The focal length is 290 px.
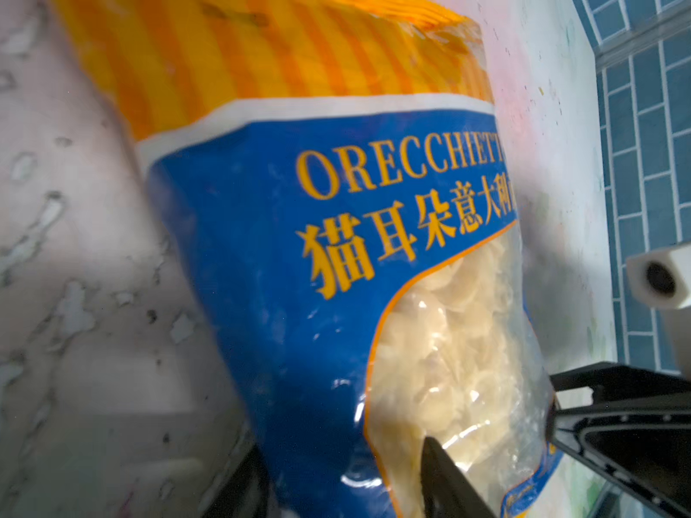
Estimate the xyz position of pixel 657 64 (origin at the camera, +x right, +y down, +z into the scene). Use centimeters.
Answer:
(59.5, -34.5, 59.3)

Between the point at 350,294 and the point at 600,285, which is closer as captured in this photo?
the point at 350,294

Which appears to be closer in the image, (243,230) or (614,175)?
(243,230)

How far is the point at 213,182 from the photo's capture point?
7.0 centimetres

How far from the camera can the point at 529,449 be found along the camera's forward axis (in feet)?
0.443

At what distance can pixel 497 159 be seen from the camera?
136mm

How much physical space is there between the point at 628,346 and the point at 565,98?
0.469m

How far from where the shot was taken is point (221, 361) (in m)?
0.092

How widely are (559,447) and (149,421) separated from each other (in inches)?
7.89

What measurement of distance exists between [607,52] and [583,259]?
490mm

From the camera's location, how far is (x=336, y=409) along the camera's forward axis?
76 mm

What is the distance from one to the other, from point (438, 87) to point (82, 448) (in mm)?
148

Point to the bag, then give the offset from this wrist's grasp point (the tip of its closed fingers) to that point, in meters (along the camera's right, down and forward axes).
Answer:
(299, 269), offset (-0.011, -0.056, -0.015)

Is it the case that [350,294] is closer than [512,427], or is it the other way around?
[350,294]

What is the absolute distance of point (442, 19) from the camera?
139mm

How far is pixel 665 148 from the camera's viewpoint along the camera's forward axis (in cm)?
56.8

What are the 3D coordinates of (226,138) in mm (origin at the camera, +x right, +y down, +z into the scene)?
(-28, -26, 71)

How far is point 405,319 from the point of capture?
9.4cm
